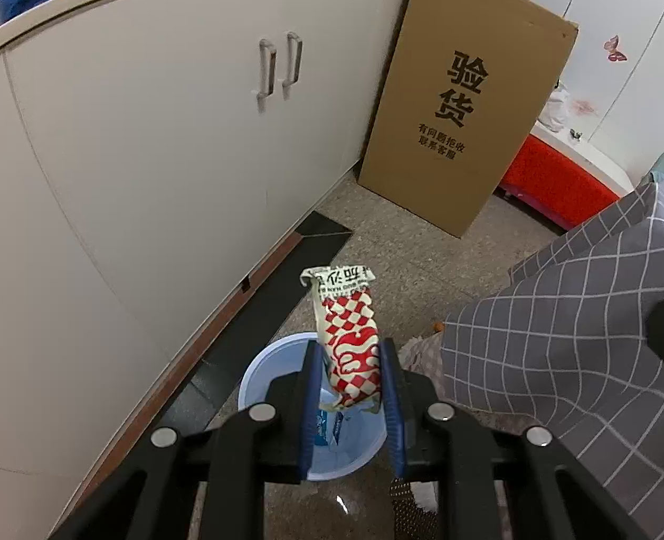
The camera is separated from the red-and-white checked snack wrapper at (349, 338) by 125 mm.
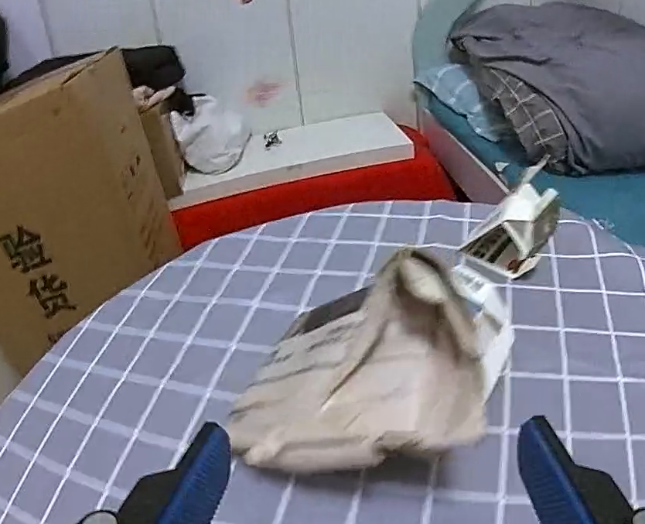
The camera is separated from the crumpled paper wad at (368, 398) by 185 mm.
